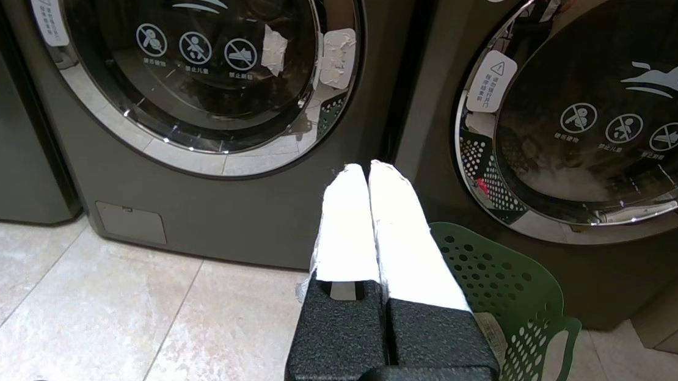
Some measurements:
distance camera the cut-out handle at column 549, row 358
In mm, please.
626
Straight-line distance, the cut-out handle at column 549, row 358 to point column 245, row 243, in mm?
675
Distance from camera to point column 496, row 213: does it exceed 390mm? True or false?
true
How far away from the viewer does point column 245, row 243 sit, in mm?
977
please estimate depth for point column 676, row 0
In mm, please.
547
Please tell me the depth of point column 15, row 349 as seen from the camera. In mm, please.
808
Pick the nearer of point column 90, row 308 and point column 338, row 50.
point column 338, row 50
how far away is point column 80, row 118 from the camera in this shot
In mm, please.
783
